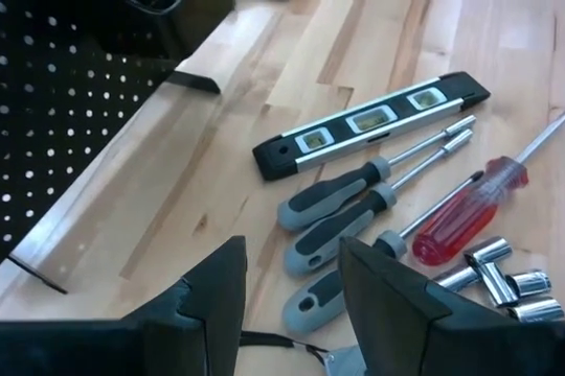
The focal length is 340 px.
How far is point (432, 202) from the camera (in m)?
0.277
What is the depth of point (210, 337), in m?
0.062
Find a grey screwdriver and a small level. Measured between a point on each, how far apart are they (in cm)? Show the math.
Grey screwdriver: pixel (312, 251), depth ≈ 24.4 cm
Small level: pixel (416, 106), depth ≈ 32.0 cm
Offset across the image ≈ 16.6 cm
Depth offset = 32.0 − 24.4 = 7.6 cm
Straight-line distance = √(offset across the image² + depth offset²) = √(16.6² + 7.6²) = 18.3 cm
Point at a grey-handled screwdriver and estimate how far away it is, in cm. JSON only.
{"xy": [320, 198], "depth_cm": 26.7}
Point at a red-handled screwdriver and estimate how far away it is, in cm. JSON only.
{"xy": [465, 215], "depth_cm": 24.4}
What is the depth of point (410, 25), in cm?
40.6
